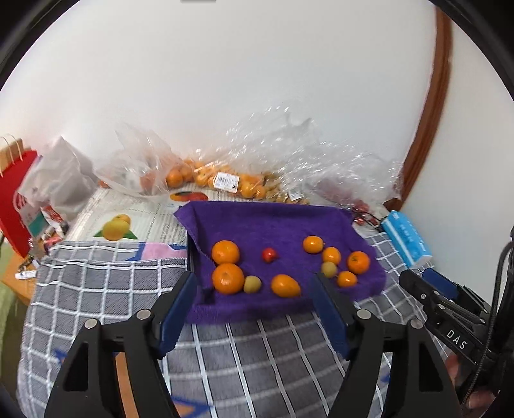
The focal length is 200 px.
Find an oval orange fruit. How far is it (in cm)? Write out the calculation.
Location: (285, 286)
Edges: (270, 286), (300, 286)
Apparent size = 300 - 270 = 30 px
Actual size ≈ 4.1 cm
Distance from the camera = focal length · actual size / apparent size = 200 · 4.1 / 30 = 27.3 cm
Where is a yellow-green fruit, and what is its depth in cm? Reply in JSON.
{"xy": [252, 284], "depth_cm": 25.6}
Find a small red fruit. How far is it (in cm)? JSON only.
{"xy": [269, 254], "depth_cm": 30.1}
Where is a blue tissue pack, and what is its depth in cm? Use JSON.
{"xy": [406, 237], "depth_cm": 38.2}
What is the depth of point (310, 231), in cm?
39.5
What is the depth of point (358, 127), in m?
0.479
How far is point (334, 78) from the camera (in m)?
0.384
